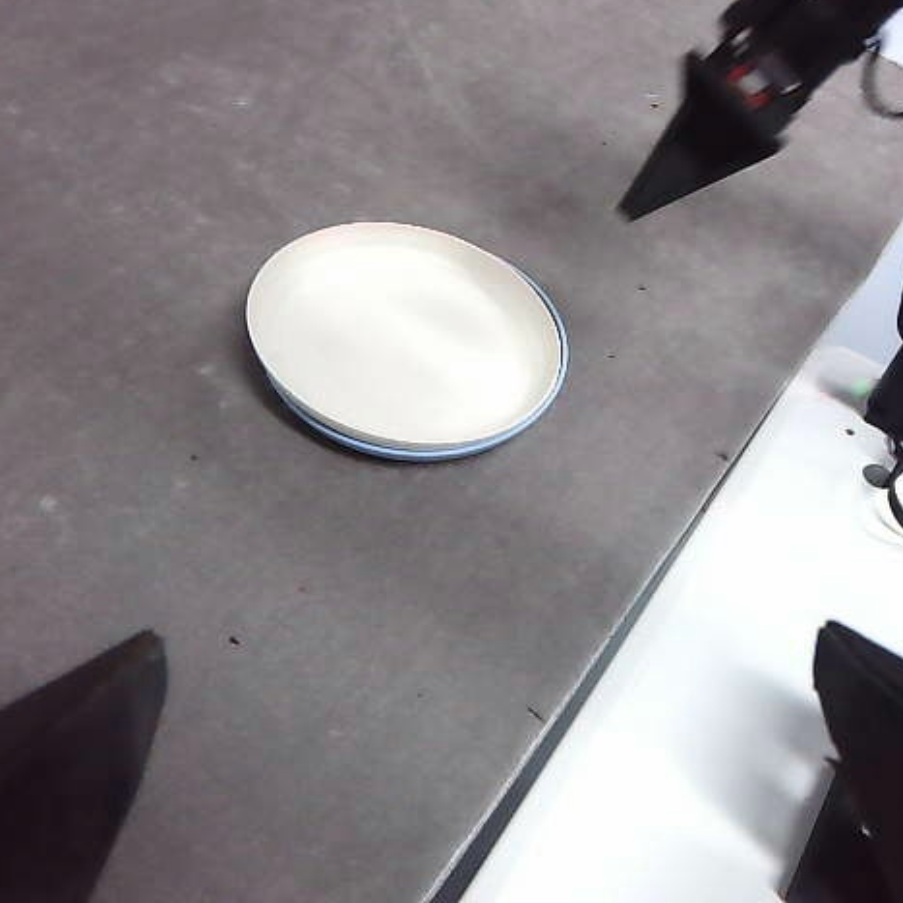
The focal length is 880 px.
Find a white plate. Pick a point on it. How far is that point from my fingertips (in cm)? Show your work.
Where the fingertips would meet: at (501, 651), depth ≈ 12.3 cm
White plate: at (405, 331), depth ≈ 59.6 cm
Forward = object depth - fingertip depth = 59.6 - 12.3 = 47.3 cm
Right of the fingertips ≈ -6.1 cm
Down from the fingertips ≈ -10.4 cm
Distance = √(forward² + right² + down²) = √(47.3² + (-6.1)² + (-10.4)²) = 48.8 cm
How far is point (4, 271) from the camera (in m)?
0.591
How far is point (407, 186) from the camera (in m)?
0.708
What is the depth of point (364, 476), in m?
0.526
